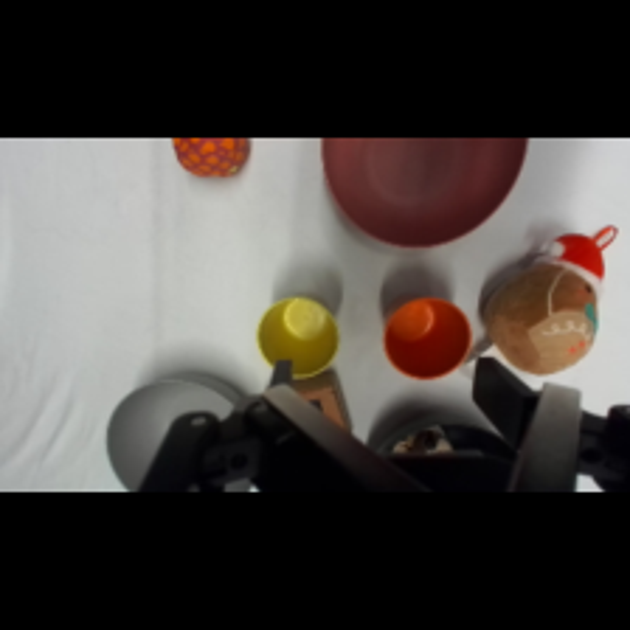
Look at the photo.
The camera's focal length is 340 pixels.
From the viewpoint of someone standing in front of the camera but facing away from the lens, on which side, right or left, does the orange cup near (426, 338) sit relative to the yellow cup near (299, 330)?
right
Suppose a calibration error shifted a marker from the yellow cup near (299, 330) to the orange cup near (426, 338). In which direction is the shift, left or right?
right
